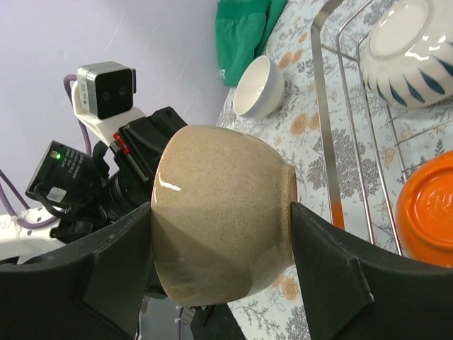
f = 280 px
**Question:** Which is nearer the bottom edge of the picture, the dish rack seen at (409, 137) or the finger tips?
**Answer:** the finger tips

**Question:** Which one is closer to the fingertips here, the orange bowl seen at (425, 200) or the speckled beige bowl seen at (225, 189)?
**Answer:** speckled beige bowl

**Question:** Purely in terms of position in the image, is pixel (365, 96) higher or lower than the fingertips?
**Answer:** higher

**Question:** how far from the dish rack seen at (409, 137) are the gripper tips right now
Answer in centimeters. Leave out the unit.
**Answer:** 21.8

